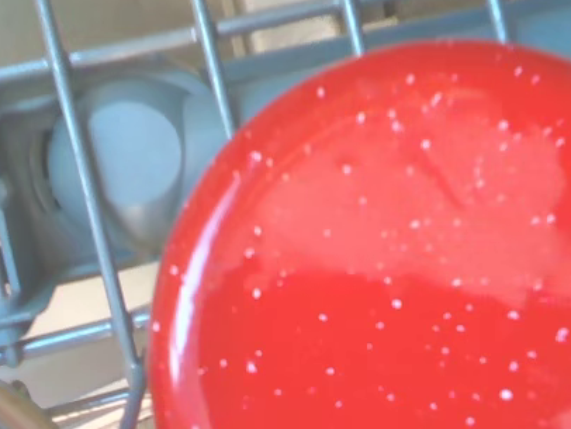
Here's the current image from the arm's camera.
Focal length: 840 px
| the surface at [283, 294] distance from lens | 10 cm |
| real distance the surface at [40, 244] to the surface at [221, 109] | 5 cm |
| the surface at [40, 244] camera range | 20 cm |
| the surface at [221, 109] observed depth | 18 cm |
